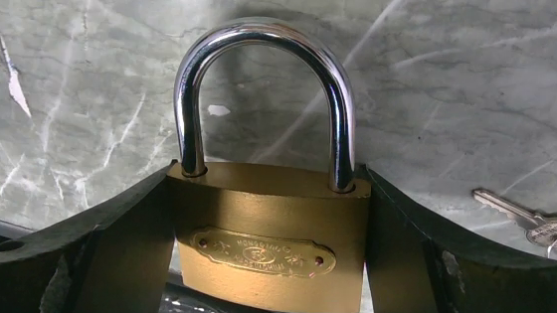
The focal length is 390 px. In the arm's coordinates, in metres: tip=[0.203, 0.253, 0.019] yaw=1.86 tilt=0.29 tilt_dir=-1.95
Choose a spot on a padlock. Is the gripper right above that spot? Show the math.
Padlock: pixel (272, 235)
Spot straight below the gripper: (268, 173)
Error right in the picture ≈ 0.011 m
Error up in the picture ≈ 0.007 m (measured parallel to the ground, though from here the point appears below the landing spot)
Picture right, in the arm's axes = (cos(yaw), sin(yaw)) = (cos(1.86), sin(1.86)) = (-0.285, 0.958)
Picture up, in the arm's axes = (-sin(yaw), cos(yaw)) = (-0.958, -0.285)
Move = error right * picture right + error up * picture up = 0.011 * (-0.285, 0.958) + 0.007 * (-0.958, -0.285) = (-0.010, 0.009) m
New position = tip + move = (0.203, 0.253) + (-0.010, 0.009) = (0.193, 0.262) m
Length of the move = sqrt((-0.010)^2 + 0.009^2) = 0.013 m
Lined up (within 0.02 m)? 0.013 < 0.02, so yes
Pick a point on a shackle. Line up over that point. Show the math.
Shackle: pixel (243, 32)
Spot straight below the gripper: (268, 173)
Error right in the picture ≈ -0.004 m
Error up in the picture ≈ 0.061 m
Picture right, in the arm's axes = (cos(yaw), sin(yaw)) = (cos(1.86), sin(1.86)) = (-0.285, 0.958)
Picture up, in the arm's axes = (-sin(yaw), cos(yaw)) = (-0.958, -0.285)
Move = error right * picture right + error up * picture up = -0.004 * (-0.285, 0.958) + 0.061 * (-0.958, -0.285) = (-0.057, -0.021) m
New position = tip + move = (0.203, 0.253) + (-0.057, -0.021) = (0.146, 0.232) m
Length of the move = sqrt((-0.057)^2 + (-0.021)^2) = 0.061 m
Lined up before moving (within 0.02 m)? 0.061 >= 0.02, so no
